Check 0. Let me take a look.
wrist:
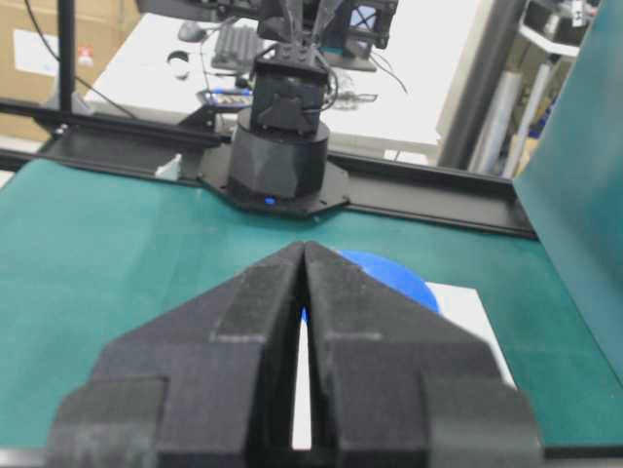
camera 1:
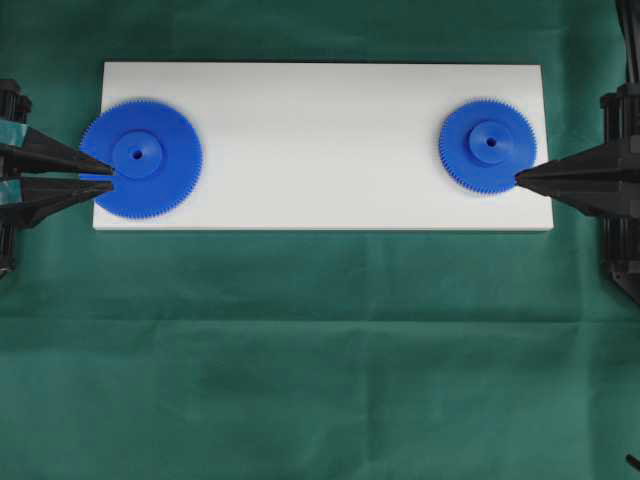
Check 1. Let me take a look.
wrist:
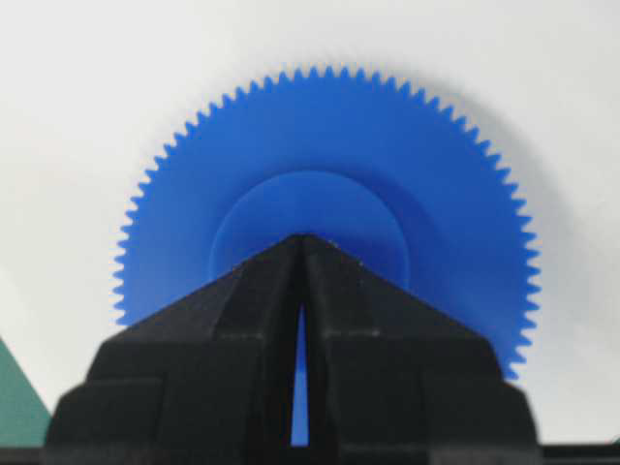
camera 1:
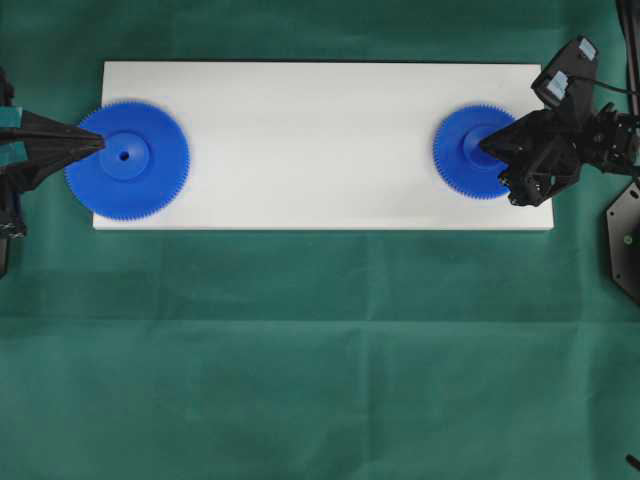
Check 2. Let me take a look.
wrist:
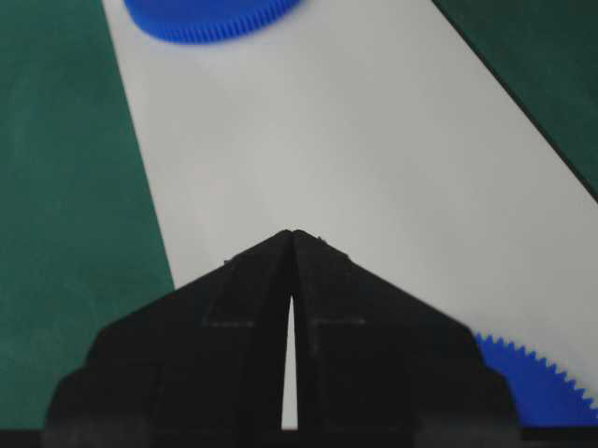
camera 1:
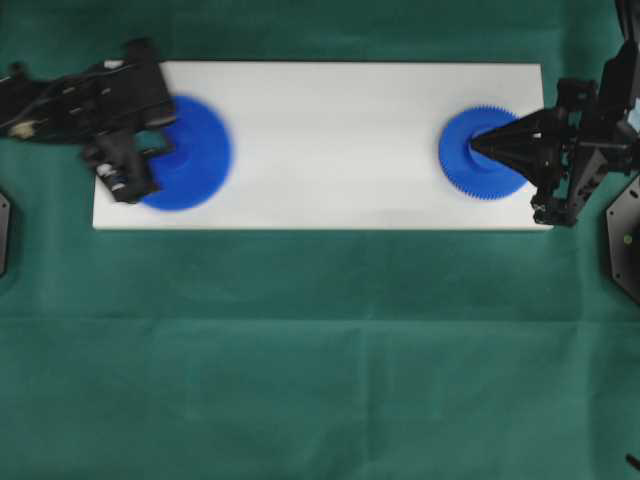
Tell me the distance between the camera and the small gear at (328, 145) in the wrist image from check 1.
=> 0.169 m.
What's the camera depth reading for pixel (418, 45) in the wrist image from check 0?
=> 2.398 m.
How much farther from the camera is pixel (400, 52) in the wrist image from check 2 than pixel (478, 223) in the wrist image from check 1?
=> 0.220 m.
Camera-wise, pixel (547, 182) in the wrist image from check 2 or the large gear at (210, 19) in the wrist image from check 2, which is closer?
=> Pixel (547, 182) in the wrist image from check 2.
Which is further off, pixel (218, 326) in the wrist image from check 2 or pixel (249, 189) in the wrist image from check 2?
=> Pixel (249, 189) in the wrist image from check 2.
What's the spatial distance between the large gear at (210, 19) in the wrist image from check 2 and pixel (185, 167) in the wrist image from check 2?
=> 0.113 m.
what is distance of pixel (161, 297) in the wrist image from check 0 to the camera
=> 0.614 m.
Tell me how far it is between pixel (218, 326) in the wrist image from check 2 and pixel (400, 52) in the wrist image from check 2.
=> 0.330 m.
